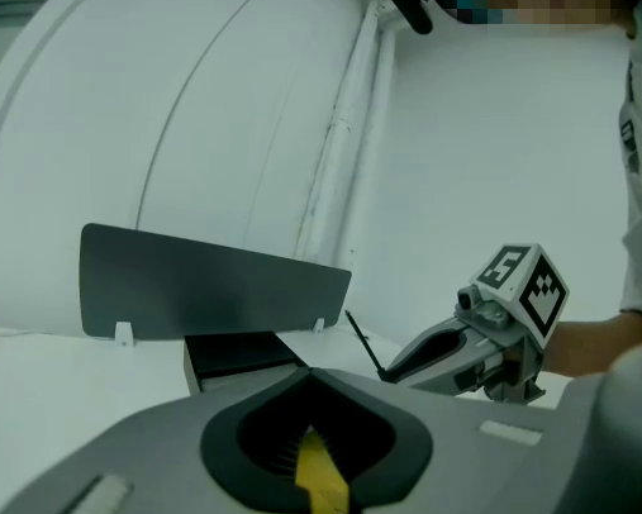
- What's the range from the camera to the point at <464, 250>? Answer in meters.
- Approximately 0.677 meters.
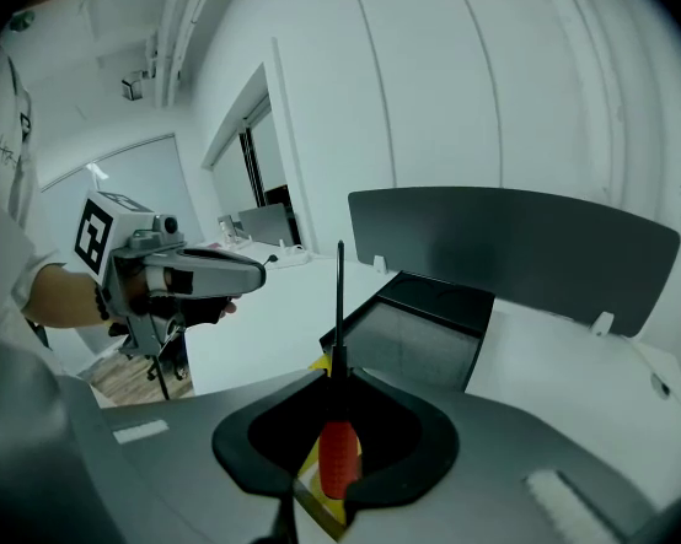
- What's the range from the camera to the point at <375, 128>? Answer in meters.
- Approximately 0.495 meters.
